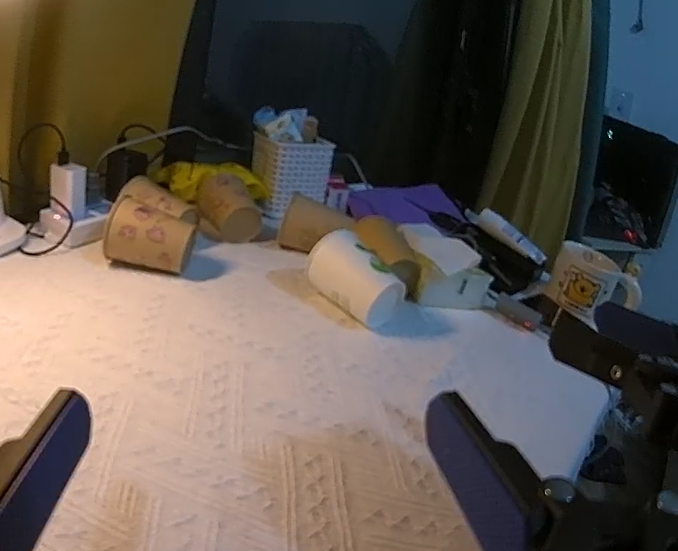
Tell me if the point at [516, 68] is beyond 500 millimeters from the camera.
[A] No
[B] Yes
B
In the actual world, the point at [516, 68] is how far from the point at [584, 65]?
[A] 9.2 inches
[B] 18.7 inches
A
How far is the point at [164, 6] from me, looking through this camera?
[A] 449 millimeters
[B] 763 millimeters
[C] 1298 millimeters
A
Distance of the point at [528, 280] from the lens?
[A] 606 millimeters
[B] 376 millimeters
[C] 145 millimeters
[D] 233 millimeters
A
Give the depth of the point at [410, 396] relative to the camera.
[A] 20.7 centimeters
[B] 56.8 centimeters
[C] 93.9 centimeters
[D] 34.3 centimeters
D
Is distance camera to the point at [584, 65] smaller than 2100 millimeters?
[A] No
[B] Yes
B
